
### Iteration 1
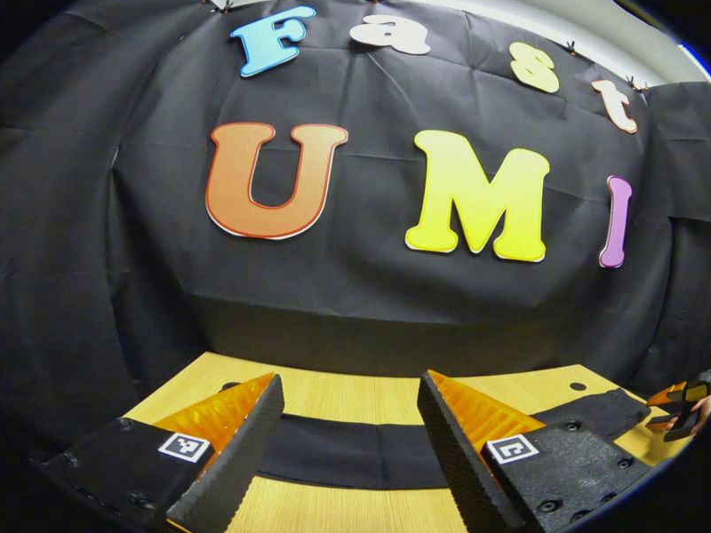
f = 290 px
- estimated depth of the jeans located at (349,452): 32.9 cm.
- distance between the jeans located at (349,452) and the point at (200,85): 94.5 cm.

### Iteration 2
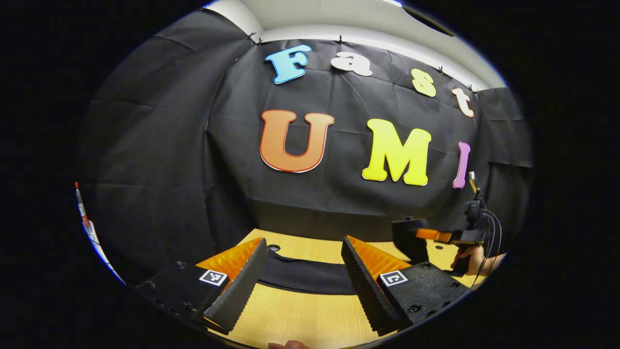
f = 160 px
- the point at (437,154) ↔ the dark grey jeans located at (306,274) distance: 81.9 cm.
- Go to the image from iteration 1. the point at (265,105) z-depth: 53.6 cm.
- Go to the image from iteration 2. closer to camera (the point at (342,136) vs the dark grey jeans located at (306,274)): The dark grey jeans located at (306,274).
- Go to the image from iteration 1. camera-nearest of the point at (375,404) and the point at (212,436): The point at (212,436).
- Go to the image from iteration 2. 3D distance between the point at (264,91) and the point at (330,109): 33.0 cm.
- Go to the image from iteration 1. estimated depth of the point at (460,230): 56.2 cm.
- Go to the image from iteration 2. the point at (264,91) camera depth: 61.0 cm.
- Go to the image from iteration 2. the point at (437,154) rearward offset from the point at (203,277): 51.4 cm.
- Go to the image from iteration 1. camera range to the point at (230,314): 57.2 cm.
